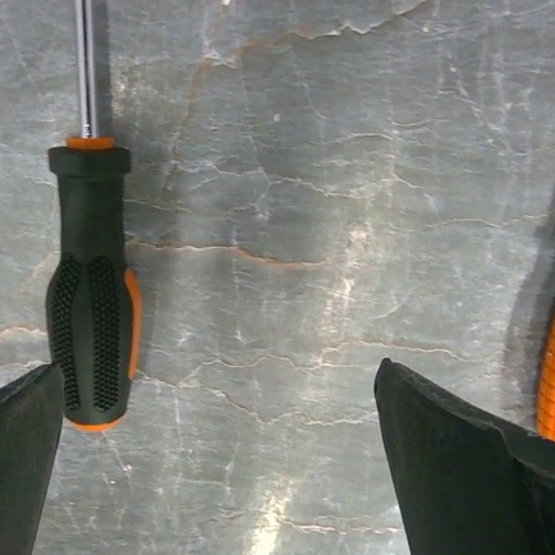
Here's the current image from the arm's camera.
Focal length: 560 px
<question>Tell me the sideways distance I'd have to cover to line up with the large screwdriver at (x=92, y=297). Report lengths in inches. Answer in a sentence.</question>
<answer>The side offset from the fingertips to the large screwdriver at (x=92, y=297) works out to 1.6 inches to the left.</answer>
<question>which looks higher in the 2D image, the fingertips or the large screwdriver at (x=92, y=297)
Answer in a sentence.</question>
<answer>The large screwdriver at (x=92, y=297) is higher in the 2D image.</answer>
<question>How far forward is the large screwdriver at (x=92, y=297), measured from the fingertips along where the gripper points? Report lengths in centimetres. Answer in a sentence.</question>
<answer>The along-axis distance from the fingertips to the large screwdriver at (x=92, y=297) works out to 3.1 centimetres.</answer>
